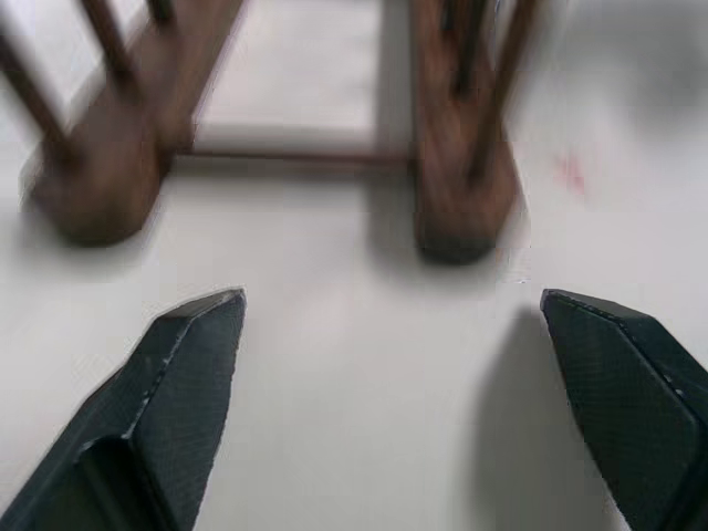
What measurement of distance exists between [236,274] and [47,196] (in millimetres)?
50

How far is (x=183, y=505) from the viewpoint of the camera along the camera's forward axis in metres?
0.067

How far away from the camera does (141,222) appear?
116mm

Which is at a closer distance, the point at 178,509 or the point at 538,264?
the point at 178,509

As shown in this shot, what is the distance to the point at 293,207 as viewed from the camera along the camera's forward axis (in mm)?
120

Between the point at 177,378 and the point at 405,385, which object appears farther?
the point at 405,385

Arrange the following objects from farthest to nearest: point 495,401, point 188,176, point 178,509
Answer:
point 188,176
point 495,401
point 178,509

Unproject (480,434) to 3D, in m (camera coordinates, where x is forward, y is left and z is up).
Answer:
(0.087, -0.025, -0.034)

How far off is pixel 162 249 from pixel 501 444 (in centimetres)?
9.2

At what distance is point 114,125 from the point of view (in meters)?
0.118

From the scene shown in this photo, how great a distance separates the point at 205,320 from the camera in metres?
0.081

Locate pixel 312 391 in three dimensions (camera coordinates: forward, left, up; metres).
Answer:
(0.091, 0.009, -0.026)

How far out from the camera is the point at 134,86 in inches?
5.05

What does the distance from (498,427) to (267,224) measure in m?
0.074

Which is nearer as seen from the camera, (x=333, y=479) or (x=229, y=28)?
(x=333, y=479)

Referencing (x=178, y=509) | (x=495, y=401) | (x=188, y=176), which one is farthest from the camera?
(x=188, y=176)

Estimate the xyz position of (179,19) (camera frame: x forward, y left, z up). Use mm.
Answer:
(150, 60, 86)

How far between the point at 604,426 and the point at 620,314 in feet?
0.066

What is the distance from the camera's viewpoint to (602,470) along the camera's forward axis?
0.256 ft

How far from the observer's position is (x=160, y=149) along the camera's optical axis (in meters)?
0.124

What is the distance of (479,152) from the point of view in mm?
100

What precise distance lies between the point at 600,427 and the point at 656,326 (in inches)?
0.82

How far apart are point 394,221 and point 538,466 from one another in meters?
0.066
